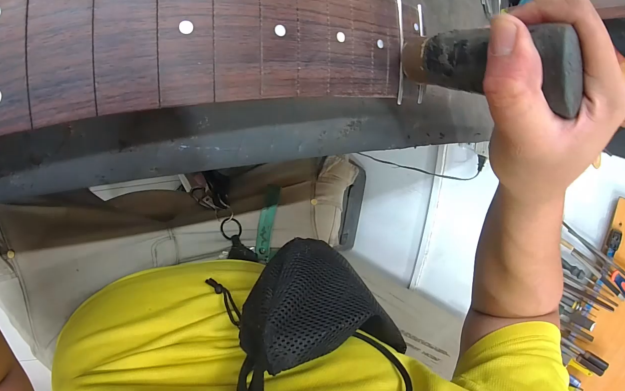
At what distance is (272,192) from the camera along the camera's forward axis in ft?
1.36

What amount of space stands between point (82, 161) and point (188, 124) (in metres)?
0.05

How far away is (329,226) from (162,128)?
0.38m

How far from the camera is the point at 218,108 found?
13.7 centimetres

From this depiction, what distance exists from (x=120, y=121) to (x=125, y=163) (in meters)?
0.02

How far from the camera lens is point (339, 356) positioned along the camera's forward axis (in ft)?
0.73

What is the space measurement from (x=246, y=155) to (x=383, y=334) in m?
0.24

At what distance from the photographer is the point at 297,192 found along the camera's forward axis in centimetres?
44.5

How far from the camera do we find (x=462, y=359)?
266 millimetres

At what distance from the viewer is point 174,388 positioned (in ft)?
0.53

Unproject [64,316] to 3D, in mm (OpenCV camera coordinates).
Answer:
(-276, 144, 245)

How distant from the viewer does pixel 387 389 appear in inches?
7.28

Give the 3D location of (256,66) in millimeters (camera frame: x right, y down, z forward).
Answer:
(-22, -51, 114)

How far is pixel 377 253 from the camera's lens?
39.44 inches

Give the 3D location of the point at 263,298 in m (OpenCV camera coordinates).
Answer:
(-0.036, 0.080, 0.225)

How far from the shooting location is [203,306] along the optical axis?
0.25 meters
